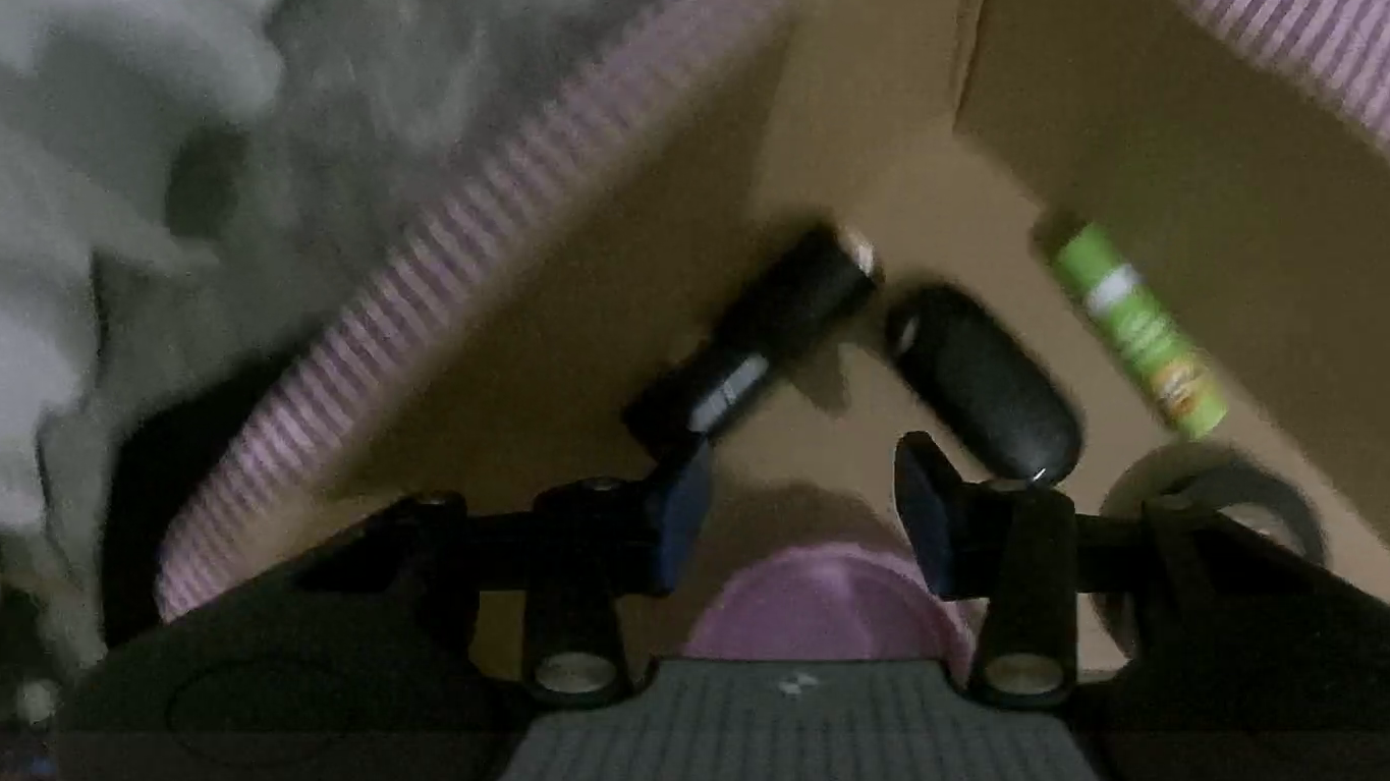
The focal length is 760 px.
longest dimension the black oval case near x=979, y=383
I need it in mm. 71 mm
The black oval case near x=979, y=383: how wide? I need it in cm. 3.2 cm
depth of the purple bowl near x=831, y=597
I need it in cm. 19.8 cm
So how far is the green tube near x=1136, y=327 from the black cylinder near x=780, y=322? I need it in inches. 4.3 in
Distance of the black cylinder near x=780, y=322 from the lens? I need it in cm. 20.7 cm
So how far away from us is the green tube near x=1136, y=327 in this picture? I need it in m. 0.215 m
